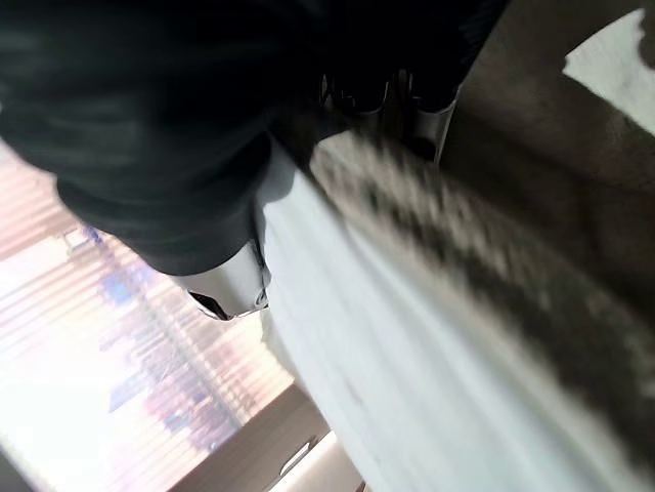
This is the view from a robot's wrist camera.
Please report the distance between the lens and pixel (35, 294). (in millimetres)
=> 1193
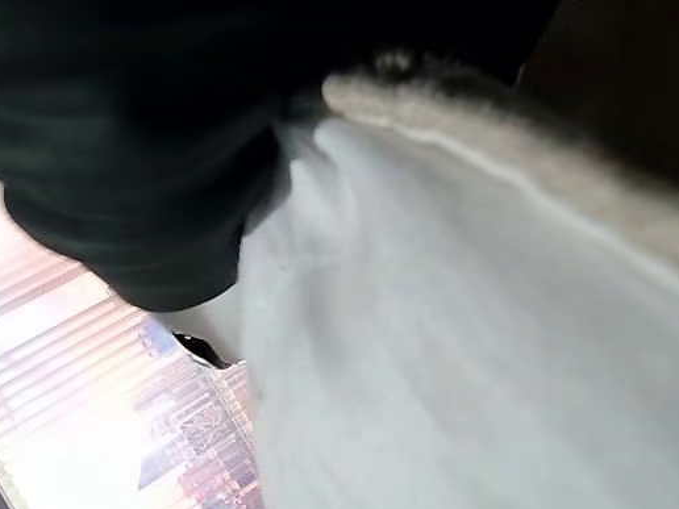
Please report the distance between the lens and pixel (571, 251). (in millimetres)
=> 75
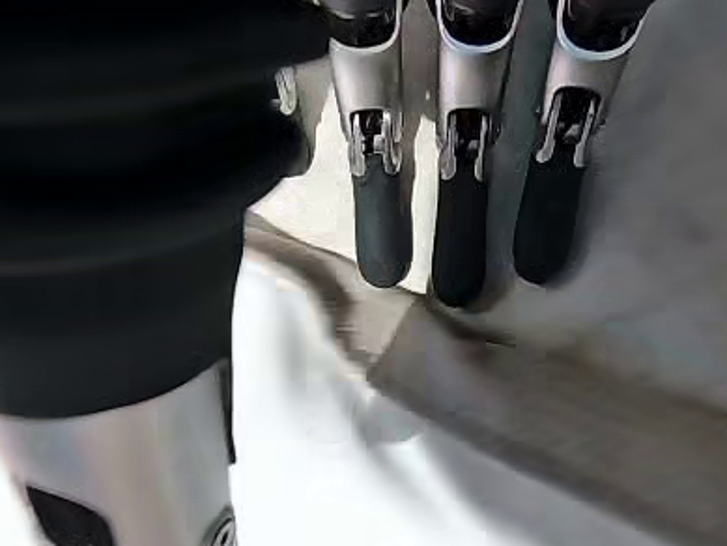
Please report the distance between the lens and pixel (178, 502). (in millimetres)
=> 74
